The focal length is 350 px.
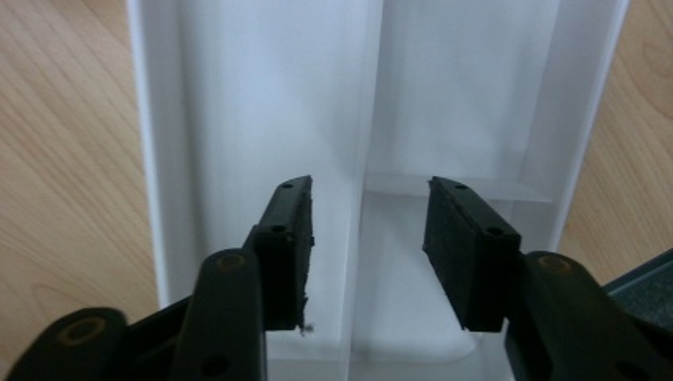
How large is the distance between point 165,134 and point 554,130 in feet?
0.533

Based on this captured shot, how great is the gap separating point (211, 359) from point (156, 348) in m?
0.020

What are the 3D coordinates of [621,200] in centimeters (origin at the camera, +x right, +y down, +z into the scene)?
(13.7, 0.5, 16.4)

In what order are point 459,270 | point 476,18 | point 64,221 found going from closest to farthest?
1. point 459,270
2. point 476,18
3. point 64,221

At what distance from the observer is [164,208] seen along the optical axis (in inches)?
5.90

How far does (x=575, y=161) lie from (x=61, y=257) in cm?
23.4

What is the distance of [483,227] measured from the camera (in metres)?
0.074

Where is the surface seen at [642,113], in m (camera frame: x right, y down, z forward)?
(0.136, -0.034, 0.152)

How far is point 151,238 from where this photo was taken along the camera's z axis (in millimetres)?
160

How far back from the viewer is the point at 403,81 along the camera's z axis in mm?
143

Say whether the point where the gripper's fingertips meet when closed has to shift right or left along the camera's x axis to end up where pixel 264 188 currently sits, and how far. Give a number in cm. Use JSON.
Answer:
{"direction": "left", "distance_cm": 4.1}

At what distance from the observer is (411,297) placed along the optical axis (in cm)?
17.5

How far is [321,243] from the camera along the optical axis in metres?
0.164

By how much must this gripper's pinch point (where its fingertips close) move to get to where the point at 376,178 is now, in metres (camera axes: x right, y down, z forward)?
(0.010, -0.012, 0.044)

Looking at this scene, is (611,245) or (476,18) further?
(611,245)

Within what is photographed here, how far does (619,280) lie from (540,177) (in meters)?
0.079

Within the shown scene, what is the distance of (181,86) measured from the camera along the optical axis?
140 mm

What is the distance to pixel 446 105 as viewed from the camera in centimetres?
14.6

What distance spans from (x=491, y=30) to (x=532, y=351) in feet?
0.403

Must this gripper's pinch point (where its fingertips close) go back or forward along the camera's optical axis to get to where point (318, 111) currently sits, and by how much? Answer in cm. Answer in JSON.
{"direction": "forward", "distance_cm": 3.3}

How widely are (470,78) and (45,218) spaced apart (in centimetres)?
19.7

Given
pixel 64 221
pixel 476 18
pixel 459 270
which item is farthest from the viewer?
pixel 64 221

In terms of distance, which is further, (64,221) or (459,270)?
(64,221)

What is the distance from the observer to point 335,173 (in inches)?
6.07

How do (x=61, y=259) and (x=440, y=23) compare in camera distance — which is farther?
(x=61, y=259)

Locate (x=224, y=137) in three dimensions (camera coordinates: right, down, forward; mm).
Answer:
(-48, -23, 147)

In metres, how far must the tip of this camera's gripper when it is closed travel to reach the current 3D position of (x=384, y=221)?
0.052
